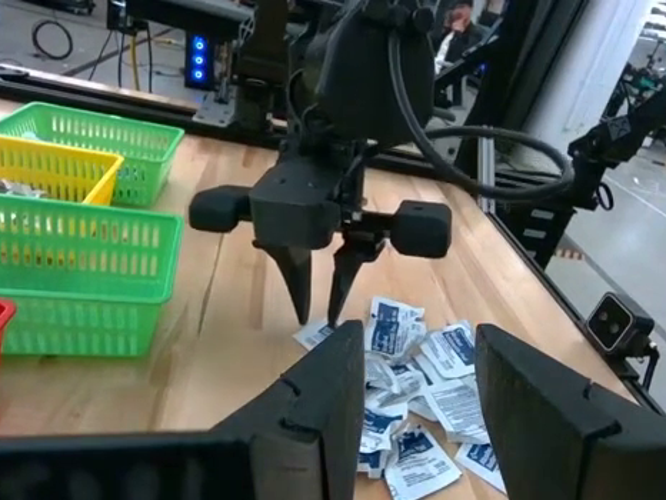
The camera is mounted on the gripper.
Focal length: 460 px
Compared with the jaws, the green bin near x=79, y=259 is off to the left.
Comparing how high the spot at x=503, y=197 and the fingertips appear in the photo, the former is higher.
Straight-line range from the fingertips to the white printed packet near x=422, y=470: 21.0 centimeters.
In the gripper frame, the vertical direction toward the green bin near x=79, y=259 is down.
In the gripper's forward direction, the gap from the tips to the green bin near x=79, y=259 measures 24.0 centimeters.
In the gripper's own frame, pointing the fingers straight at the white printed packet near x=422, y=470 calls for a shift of 1.4 centimeters to the right and 16.5 centimeters down.
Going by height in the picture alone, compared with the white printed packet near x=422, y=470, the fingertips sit higher.
